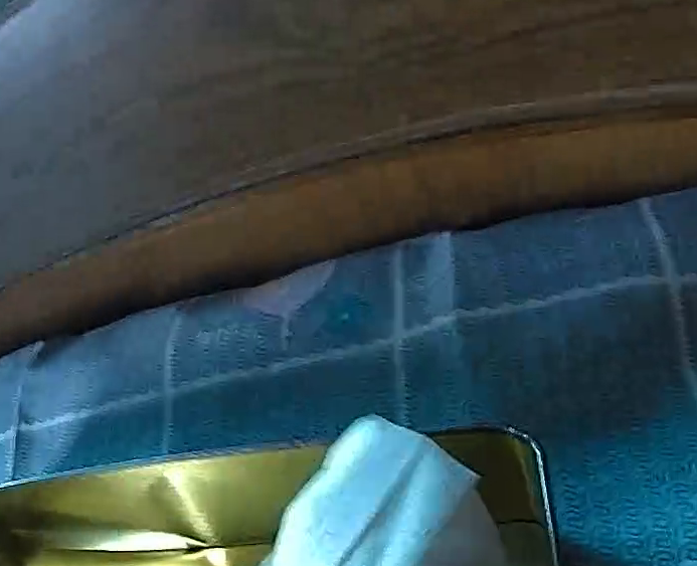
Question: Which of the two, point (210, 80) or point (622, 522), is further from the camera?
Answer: point (210, 80)

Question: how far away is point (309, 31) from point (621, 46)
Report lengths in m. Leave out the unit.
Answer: 0.105

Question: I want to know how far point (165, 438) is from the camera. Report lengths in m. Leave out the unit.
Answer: 0.240

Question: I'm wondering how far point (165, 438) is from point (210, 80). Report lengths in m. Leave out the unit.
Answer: 0.143

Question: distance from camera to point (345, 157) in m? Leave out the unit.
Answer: 0.244

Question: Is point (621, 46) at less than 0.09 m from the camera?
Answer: No

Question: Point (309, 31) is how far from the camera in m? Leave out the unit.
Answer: 0.210

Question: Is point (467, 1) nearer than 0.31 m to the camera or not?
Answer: Yes

